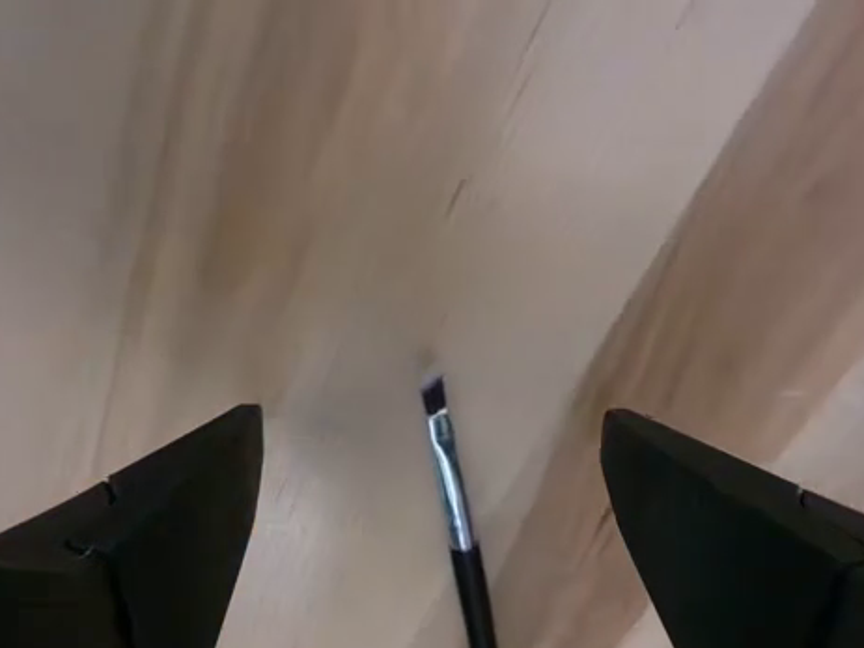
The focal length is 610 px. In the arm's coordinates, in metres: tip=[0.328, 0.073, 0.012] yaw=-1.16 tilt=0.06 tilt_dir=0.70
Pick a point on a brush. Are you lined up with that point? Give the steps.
Brush: pixel (456, 533)
Going straight down, the gripper lands at: (435, 437)
Offset right in the image ≈ 0.005 m
Offset up in the image ≈ -0.023 m
Image right, in the arm's axes = (cos(yaw), sin(yaw)) = (cos(-1.16), sin(-1.16)) = (0.399, -0.917)
Image up, in the arm's axes = (-sin(yaw), cos(yaw)) = (0.917, 0.399)
Move = offset right × image right + offset up × image up = 0.005 × (0.399, -0.917) + (-0.023) × (0.917, 0.399) = (-0.019, -0.014) m
Target = tip + move = (0.328, 0.073) + (-0.019, -0.014) = (0.309, 0.059) m
Length of the move = √((-0.019)² + (-0.014)²) = 0.024 m
Lined up (within 0.02 m)? 0.024 ≥ 0.02, so no
